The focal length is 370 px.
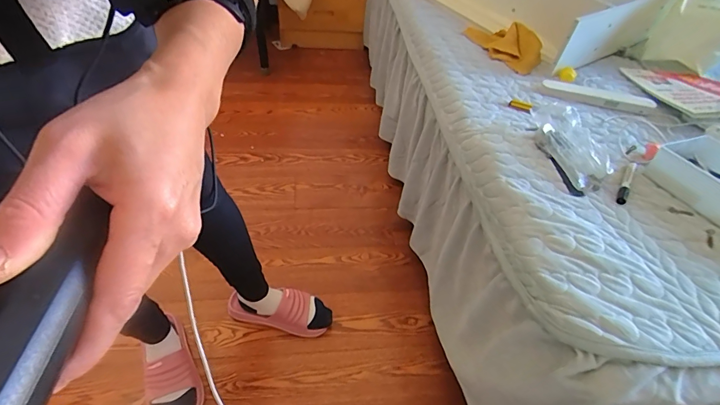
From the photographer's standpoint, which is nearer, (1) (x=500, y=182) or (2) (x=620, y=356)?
(2) (x=620, y=356)

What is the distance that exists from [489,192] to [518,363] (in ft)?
0.87

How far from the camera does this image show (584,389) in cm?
42.0

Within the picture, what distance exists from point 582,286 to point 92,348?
1.700ft

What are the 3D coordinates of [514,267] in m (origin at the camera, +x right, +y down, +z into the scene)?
(0.221, 0.094, 0.533)

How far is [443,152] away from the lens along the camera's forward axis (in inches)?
31.29

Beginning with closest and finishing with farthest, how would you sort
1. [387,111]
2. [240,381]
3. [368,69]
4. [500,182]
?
[500,182], [240,381], [387,111], [368,69]

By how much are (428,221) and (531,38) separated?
22.78 inches

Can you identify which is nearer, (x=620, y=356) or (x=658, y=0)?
(x=620, y=356)

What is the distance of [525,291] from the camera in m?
0.50

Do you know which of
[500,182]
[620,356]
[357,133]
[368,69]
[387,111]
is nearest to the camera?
[620,356]

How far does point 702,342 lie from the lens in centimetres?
43.6

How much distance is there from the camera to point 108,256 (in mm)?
152

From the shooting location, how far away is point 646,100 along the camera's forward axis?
2.904 feet

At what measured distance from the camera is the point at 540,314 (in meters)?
0.47

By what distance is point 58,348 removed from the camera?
13.4 centimetres

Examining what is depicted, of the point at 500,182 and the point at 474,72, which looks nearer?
the point at 500,182

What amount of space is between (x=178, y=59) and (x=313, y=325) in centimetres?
76.3

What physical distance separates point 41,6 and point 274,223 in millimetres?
787

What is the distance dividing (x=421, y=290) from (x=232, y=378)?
1.606 feet

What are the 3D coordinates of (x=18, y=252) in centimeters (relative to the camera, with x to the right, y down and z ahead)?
(-12.3, 1.8, 13.4)

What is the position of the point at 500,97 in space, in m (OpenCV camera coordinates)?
(0.316, -0.237, 0.841)

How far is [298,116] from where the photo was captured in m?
1.50
